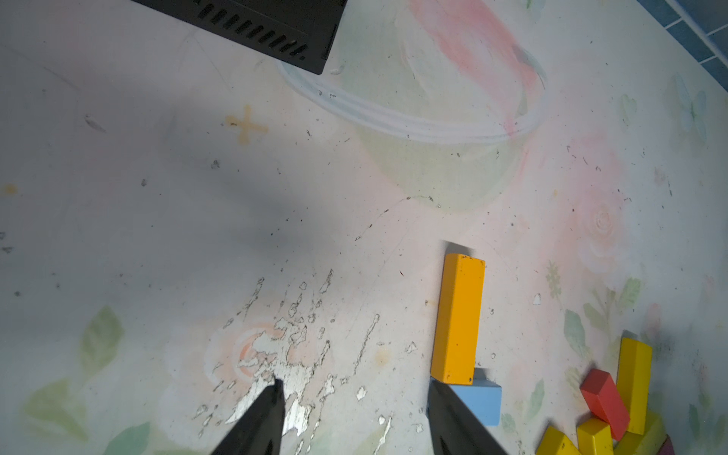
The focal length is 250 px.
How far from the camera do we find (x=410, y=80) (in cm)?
20.2

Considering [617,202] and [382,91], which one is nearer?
[382,91]

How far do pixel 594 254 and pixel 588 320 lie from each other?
0.222ft

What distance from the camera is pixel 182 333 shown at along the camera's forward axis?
0.464 feet

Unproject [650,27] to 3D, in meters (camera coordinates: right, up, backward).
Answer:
(0.401, 0.271, -0.351)

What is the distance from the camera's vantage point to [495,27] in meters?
0.240

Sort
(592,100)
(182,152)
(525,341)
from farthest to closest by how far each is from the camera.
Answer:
(592,100) > (525,341) > (182,152)

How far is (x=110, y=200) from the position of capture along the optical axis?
132mm

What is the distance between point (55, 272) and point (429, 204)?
22.3cm

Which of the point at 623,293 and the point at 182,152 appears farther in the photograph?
the point at 623,293

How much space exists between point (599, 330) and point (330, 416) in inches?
11.96

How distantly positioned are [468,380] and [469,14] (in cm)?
29.1

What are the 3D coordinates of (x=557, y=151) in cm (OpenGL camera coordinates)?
(20.7, 8.3, -26.5)

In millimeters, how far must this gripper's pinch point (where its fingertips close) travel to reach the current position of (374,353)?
91

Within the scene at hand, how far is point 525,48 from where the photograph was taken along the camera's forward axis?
255mm

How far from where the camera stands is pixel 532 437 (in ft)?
0.767

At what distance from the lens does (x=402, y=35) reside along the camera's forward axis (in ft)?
0.661

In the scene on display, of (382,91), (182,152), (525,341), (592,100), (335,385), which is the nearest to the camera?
(182,152)

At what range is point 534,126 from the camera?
25.4 centimetres

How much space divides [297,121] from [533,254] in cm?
23.9

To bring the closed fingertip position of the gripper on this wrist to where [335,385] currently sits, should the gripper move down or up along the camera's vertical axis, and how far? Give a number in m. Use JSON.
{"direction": "down", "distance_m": 0.042}

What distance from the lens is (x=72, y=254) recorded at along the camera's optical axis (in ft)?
0.414

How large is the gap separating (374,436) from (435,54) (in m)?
0.281

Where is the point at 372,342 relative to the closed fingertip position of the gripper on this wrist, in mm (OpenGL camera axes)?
(10, -20, -86)

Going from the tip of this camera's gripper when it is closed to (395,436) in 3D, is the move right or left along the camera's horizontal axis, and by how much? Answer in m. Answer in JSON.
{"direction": "right", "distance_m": 0.027}

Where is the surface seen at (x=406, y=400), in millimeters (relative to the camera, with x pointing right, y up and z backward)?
(36, -113, -189)

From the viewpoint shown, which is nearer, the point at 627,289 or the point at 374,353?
the point at 374,353
